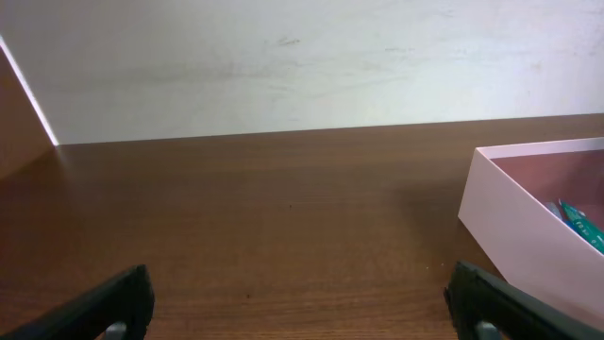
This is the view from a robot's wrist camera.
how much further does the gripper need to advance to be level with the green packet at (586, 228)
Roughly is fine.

~7in

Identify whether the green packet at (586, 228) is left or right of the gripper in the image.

right

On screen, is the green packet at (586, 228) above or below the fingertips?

above

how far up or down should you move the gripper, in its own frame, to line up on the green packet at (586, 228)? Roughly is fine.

5in down

